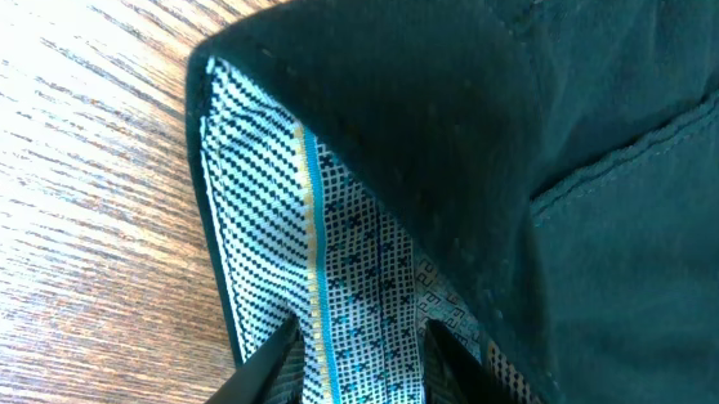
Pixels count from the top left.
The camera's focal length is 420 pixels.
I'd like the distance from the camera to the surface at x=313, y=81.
7.8 cm
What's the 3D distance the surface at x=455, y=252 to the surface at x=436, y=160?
2.4 cm
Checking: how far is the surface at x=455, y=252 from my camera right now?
10.2 cm
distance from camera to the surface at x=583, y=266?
13.1 cm
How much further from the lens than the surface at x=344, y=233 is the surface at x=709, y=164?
4.8 cm
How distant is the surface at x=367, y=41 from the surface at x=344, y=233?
3.9 cm
